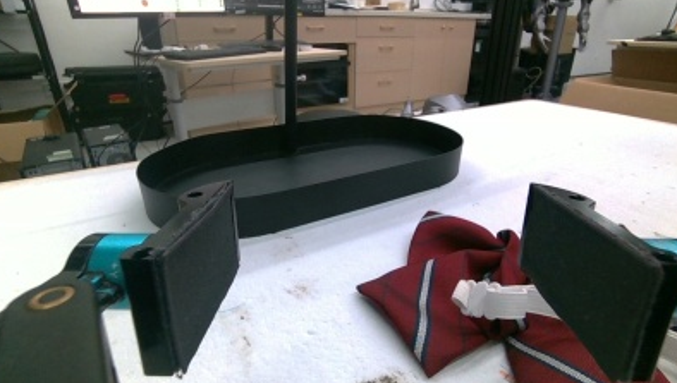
How far off is the white plastic clasp at (494, 299) from whoever took this picture, in feet? Leave out the unit. 0.5
Compare the depth of the spot at pixel (672, 193) and the spot at pixel (416, 86). Which is farther? spot at pixel (416, 86)
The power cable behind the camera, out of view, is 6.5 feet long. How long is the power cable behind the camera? The power cable is 6.5 feet long.
Camera-to-spot at pixel (62, 76) range, in feet? Leave out the unit. 7.8
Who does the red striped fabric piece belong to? The photo can't tell me who owns it.
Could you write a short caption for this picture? A gripper's two dark jaws frame a red striped fabric bow and a black oval tray in a workroom.
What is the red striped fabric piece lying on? A white tabletop
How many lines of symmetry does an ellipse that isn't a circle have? It has two lines of symmetry, along its long and short axes.
